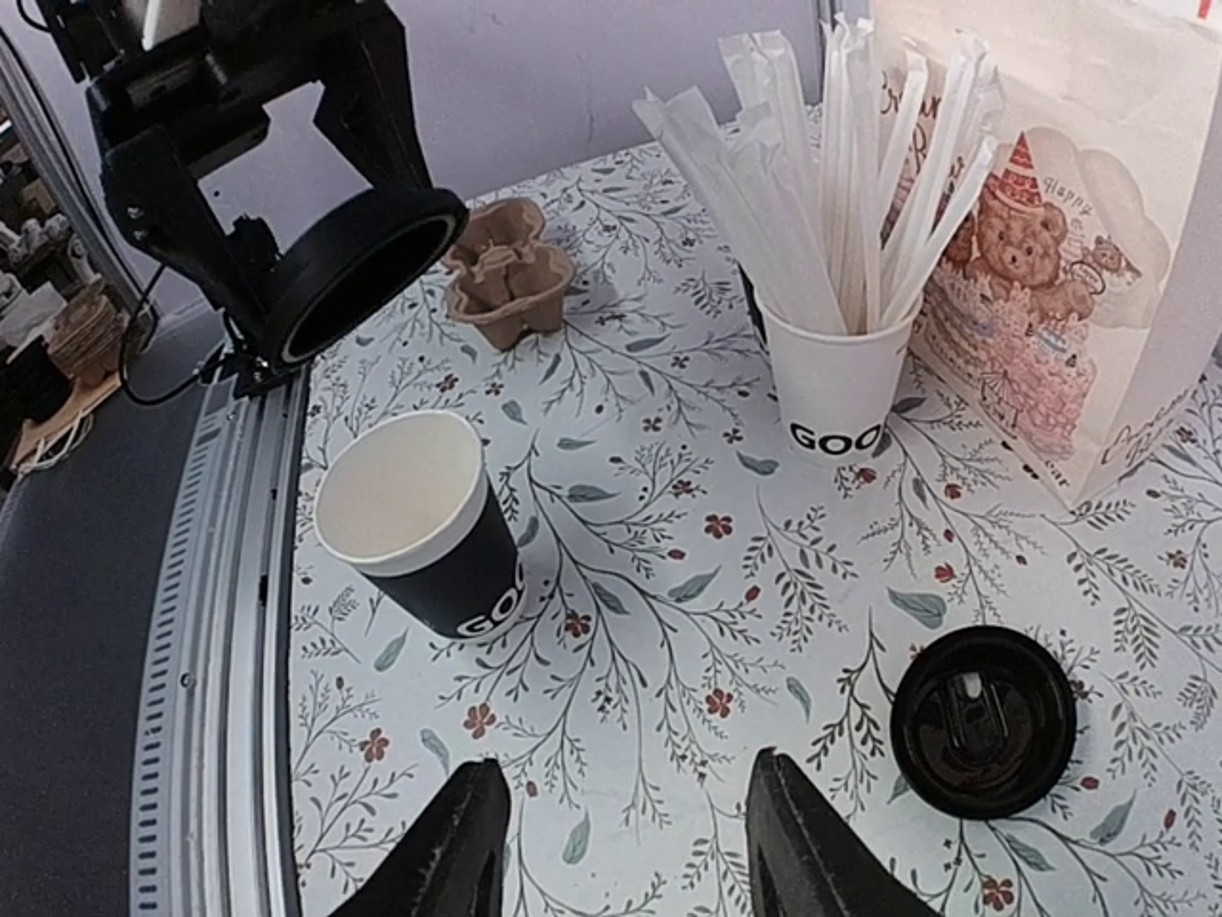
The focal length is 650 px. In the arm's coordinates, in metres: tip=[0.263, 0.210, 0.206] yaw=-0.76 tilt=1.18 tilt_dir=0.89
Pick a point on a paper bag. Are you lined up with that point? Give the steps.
Paper bag: pixel (1072, 316)
Where the gripper would land if lowered vertically: (706, 881)
Offset right in the picture ≈ 0.209 m
Offset up in the picture ≈ 0.194 m
Picture right, in the arm's axes = (cos(yaw), sin(yaw)) = (cos(-0.76), sin(-0.76)) = (0.725, -0.689)
Picture up, in the arm's axes = (-sin(yaw), cos(yaw)) = (0.689, 0.725)
Move = offset right * picture right + offset up * picture up = 0.209 * (0.725, -0.689) + 0.194 * (0.689, 0.725) = (0.285, -0.003) m
Goal = tip + move = (0.263, 0.210) + (0.285, -0.003) = (0.548, 0.207) m
Length of the move = sqrt(0.285^2 + (-0.003)^2) = 0.285 m
Lined up (within 0.02 m)? 0.285 >= 0.02, so no
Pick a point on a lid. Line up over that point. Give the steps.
Lid: pixel (982, 715)
Where the gripper would land if lowered vertically: (706, 881)
Offset right in the picture ≈ 0.135 m
Offset up in the picture ≈ 0.055 m
Picture right, in the arm's axes = (cos(yaw), sin(yaw)) = (cos(-0.76), sin(-0.76)) = (0.725, -0.689)
Picture up, in the arm's axes = (-sin(yaw), cos(yaw)) = (0.689, 0.725)
Move = offset right * picture right + offset up * picture up = 0.135 * (0.725, -0.689) + 0.055 * (0.689, 0.725) = (0.136, -0.053) m
Goal = tip + move = (0.263, 0.210) + (0.136, -0.053) = (0.399, 0.157) m
Length of the move = sqrt(0.136^2 + (-0.053)^2) = 0.146 m
Lined up to begin with (within 0.02 m)? 0.146 >= 0.02, so no
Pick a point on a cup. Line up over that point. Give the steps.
Cup: pixel (409, 514)
Where the gripper would land if lowered vertically: (706, 881)
Offset right in the picture ≈ -0.117 m
Offset up in the picture ≈ 0.152 m
Picture right, in the arm's axes = (cos(yaw), sin(yaw)) = (cos(-0.76), sin(-0.76)) = (0.725, -0.689)
Picture up, in the arm's axes = (-sin(yaw), cos(yaw)) = (0.689, 0.725)
Move = offset right * picture right + offset up * picture up = -0.117 * (0.725, -0.689) + 0.152 * (0.689, 0.725) = (0.020, 0.191) m
Goal = tip + move = (0.263, 0.210) + (0.020, 0.191) = (0.283, 0.401) m
Length of the move = sqrt(0.020^2 + 0.191^2) = 0.192 m
Lined up to begin with (within 0.02 m)? 0.192 >= 0.02, so no
